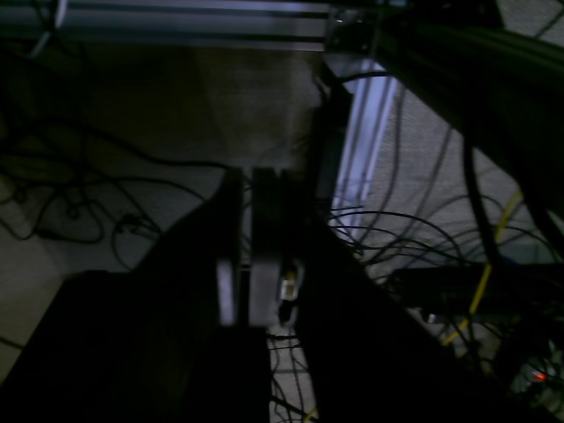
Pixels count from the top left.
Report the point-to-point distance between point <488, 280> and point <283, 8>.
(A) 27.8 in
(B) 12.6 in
A
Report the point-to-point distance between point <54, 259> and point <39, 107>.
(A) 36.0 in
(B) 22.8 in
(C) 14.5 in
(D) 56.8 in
C
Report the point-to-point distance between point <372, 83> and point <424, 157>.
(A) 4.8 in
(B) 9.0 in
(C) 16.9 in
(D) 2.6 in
B
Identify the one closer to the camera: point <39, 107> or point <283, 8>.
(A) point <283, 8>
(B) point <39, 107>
A
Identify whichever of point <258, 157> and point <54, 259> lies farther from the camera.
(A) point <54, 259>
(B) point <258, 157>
A
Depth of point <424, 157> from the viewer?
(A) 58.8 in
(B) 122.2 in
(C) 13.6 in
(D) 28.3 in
D
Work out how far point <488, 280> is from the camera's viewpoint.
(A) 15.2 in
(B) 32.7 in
B
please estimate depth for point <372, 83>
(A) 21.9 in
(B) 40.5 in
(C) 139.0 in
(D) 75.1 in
A
